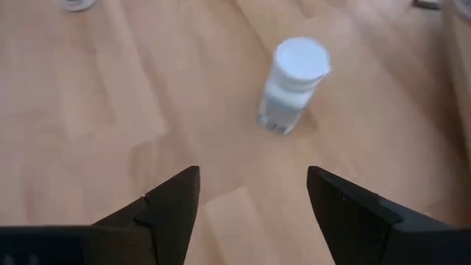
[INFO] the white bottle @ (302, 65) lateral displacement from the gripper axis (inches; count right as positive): 1.5
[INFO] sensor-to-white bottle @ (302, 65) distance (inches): 6.7
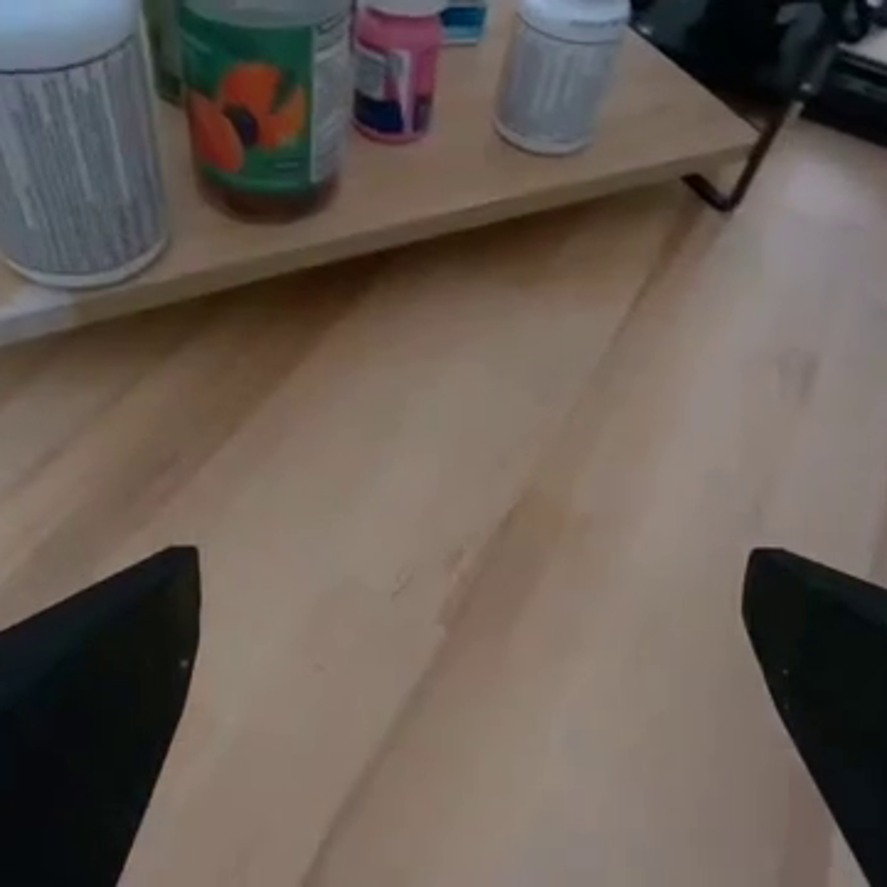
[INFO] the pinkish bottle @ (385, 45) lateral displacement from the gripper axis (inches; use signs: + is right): -0.9
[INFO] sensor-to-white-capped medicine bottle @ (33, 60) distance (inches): 8.9
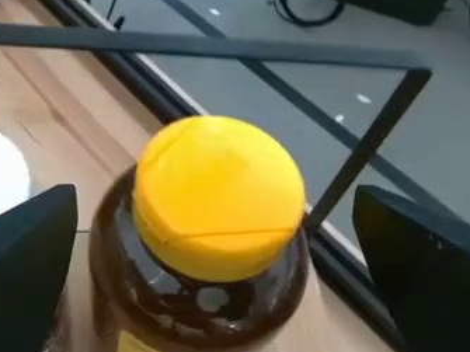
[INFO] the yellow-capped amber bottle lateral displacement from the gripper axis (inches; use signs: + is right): -0.2
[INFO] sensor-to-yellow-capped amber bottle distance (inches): 3.7
